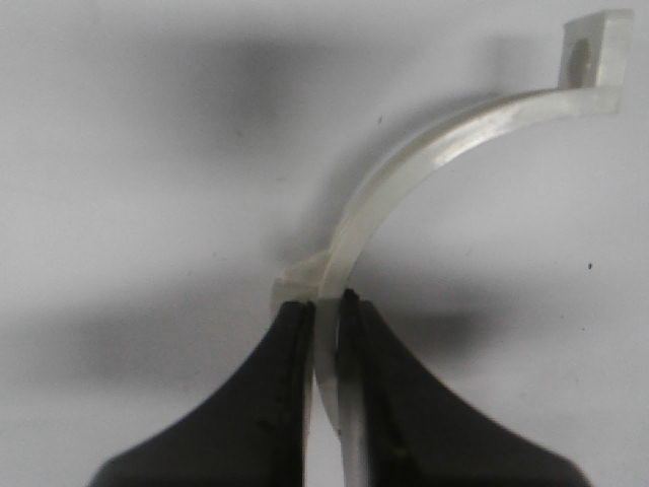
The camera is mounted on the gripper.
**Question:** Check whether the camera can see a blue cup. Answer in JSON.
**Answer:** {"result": false}

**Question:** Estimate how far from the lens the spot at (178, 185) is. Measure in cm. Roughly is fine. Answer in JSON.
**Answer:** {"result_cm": 14}

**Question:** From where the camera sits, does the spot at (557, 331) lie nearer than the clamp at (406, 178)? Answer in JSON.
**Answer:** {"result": false}

